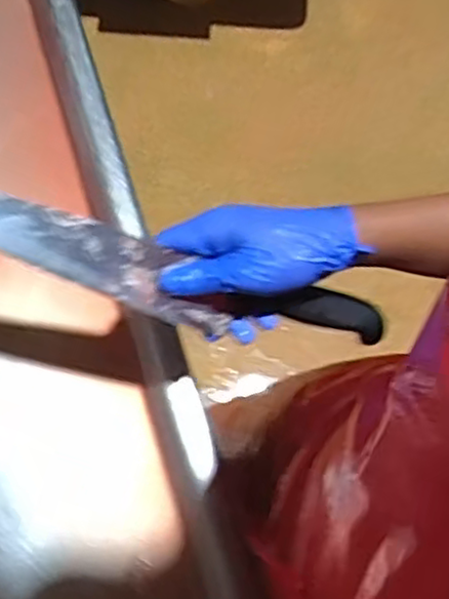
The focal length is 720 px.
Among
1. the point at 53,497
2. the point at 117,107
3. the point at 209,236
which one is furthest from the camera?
the point at 117,107

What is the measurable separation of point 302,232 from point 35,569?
0.37 metres

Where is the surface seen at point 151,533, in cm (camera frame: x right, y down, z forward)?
(-6.5, 20.2, 62.7)

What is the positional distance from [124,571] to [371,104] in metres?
1.42

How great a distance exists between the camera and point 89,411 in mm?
641

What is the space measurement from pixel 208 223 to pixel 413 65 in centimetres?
145.2

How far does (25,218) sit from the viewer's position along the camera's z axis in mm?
466

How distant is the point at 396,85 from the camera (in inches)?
69.87

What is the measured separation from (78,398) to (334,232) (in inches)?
11.59

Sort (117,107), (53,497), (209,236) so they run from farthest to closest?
(117,107) → (53,497) → (209,236)

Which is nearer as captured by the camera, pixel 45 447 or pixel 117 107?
pixel 45 447

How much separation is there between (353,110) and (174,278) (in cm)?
137.4

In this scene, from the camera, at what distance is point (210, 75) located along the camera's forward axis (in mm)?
1716

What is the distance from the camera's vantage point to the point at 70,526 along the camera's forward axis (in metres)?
0.62

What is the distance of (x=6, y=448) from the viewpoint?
62.8cm

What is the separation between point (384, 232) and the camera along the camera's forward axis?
481 millimetres

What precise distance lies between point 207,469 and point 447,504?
38.7 centimetres

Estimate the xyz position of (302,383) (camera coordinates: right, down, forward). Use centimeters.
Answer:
(7.6, 8.2, 73.1)

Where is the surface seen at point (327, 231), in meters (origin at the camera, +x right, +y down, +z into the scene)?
(0.066, -0.046, 0.479)

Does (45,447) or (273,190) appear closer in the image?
(45,447)

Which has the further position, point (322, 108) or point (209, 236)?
point (322, 108)

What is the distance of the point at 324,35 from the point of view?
1.74 metres

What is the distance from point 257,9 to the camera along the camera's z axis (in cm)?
168.4
